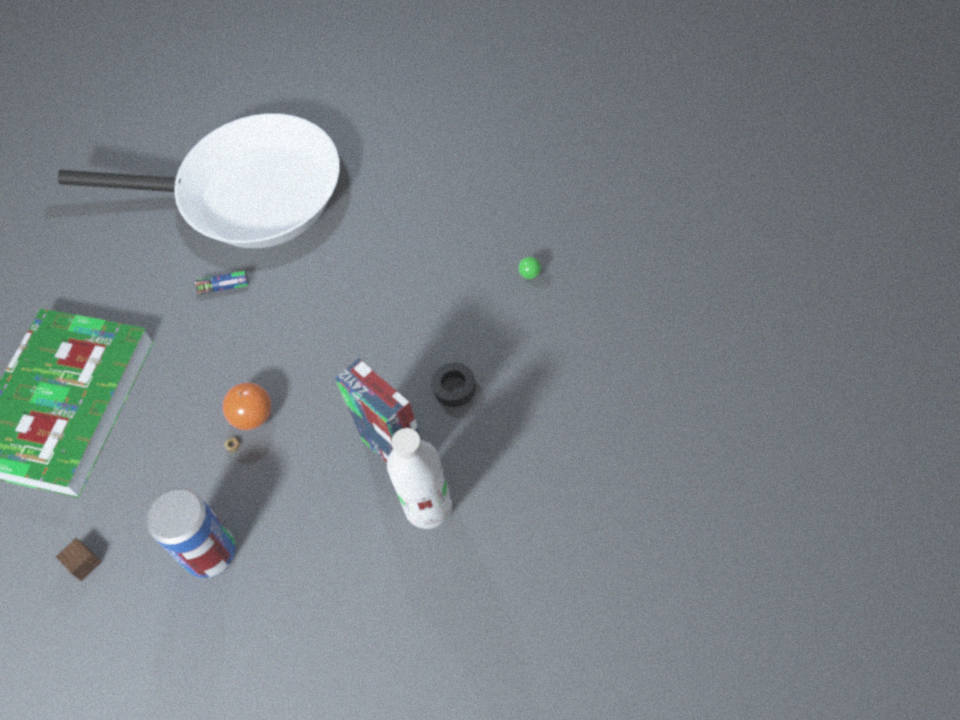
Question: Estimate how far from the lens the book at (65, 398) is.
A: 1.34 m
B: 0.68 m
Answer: A

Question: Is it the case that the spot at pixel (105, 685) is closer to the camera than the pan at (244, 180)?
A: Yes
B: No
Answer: A

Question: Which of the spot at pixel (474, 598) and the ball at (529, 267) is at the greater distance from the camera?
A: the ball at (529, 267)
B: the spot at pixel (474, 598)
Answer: A

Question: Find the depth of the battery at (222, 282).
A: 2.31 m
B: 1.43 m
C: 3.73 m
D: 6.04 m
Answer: B

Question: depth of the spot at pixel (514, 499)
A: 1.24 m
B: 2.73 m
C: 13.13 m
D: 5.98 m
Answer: A

